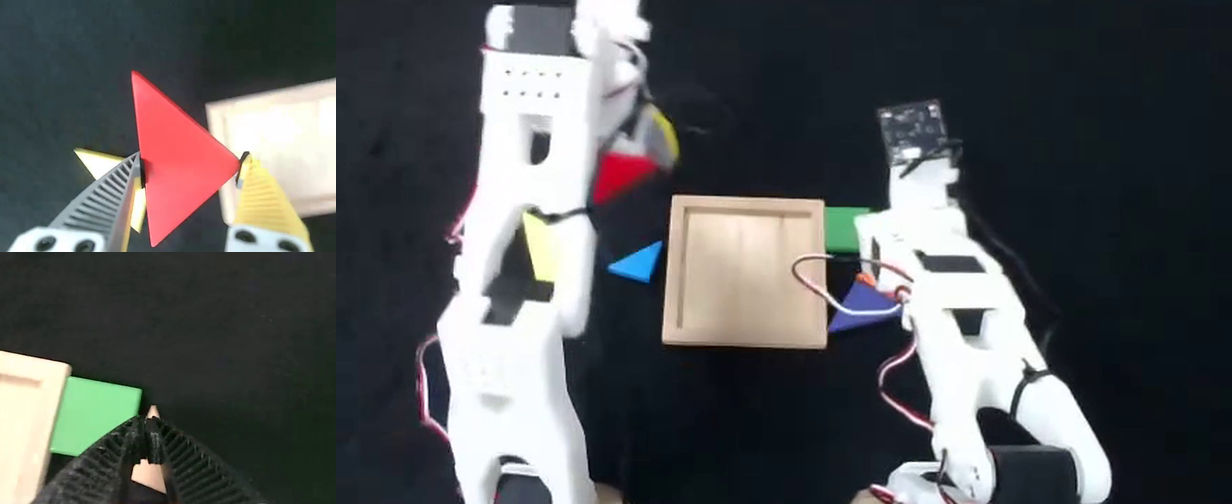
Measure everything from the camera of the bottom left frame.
Question: From where the camera sits, does the spot at (247, 350) lie nearer than the green square @ (96, 415)?
Answer: Nope.

Question: need distance the green square @ (96, 415) to the spot at (251, 453)
Give it in centimetres. A rough figure will do. Reply in plain English.
Answer: Between the green square @ (96, 415) and the spot at (251, 453), the distance is 8 cm.

Question: What distance is the spot at (251, 453) from the camera at? Give it in centimetres. A rough figure will do. Reply in plain English.
Answer: The z-distance from the camera to the spot at (251, 453) is 15 cm.

Question: Find the depth of the spot at (93, 453). Give it in centimetres. A rough figure will do. Reply in plain English.
Answer: The camera sees the spot at (93, 453) at a depth of 10 cm.

